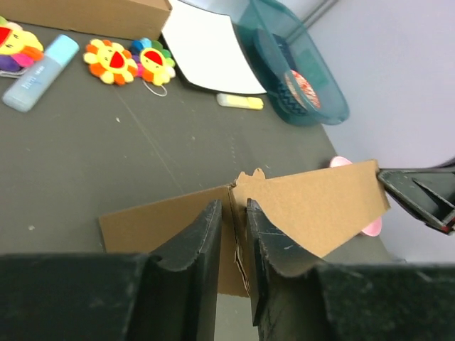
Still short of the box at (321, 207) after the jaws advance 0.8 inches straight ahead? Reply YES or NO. YES
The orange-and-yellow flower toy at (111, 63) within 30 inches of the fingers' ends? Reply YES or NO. YES
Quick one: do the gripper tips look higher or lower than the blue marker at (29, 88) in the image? The gripper tips are lower in the image.
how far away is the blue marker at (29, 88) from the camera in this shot Somewhere near 11.0 inches.
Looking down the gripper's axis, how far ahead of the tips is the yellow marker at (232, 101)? Looks like 13.6 inches.
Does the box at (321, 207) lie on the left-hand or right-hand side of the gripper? Should be right.
